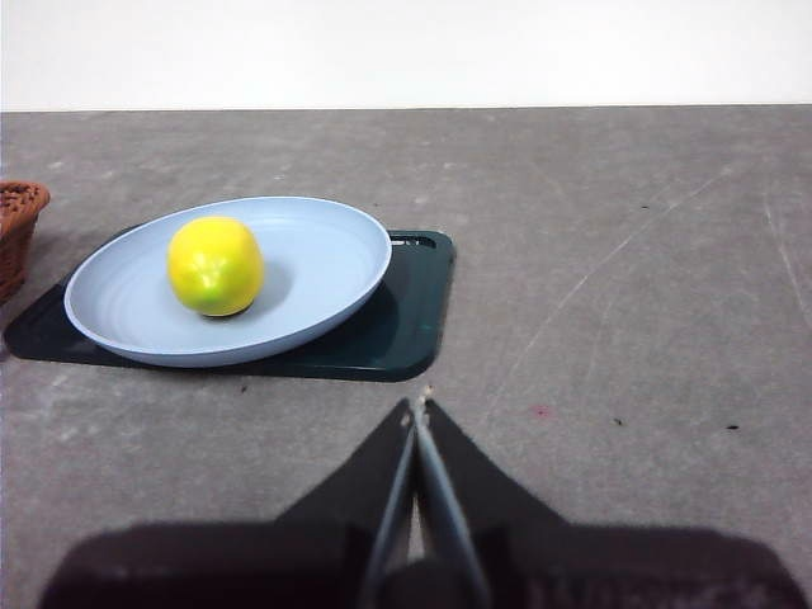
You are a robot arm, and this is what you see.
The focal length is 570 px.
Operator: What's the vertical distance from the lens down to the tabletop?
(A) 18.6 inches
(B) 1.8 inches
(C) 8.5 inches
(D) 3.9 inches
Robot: C
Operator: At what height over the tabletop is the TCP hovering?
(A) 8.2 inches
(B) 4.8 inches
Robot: B
